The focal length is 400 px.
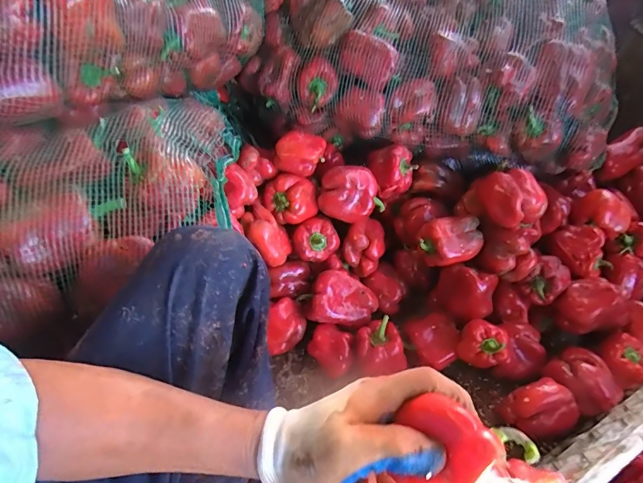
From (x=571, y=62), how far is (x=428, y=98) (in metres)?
0.26

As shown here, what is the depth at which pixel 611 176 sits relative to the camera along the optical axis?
0.88 metres

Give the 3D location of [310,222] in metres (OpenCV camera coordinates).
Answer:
(-0.021, -0.036, 0.748)

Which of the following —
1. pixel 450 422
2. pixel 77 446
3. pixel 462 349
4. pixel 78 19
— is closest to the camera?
pixel 450 422

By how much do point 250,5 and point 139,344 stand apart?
2.415 feet

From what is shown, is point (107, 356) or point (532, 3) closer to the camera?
point (107, 356)

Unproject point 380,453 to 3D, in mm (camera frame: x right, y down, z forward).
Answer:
(38, 136, 253)

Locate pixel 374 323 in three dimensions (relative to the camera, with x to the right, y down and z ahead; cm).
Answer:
(9.3, 14.4, 69.5)

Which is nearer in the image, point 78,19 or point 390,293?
point 78,19

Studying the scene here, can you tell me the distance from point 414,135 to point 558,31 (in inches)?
12.84

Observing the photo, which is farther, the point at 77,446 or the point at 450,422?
the point at 77,446

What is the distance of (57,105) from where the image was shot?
21.61 inches

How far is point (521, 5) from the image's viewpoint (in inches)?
31.95

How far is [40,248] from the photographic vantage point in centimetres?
47.8

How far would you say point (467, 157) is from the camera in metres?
0.88

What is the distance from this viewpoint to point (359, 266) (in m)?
0.77

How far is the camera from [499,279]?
715mm

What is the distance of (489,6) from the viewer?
0.83 meters

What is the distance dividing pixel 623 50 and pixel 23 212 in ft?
4.66

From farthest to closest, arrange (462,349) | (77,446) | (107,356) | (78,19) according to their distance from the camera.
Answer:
(462,349)
(78,19)
(107,356)
(77,446)

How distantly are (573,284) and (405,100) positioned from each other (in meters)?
0.46

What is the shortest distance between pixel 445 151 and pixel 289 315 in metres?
0.46

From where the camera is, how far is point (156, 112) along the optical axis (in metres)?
0.61
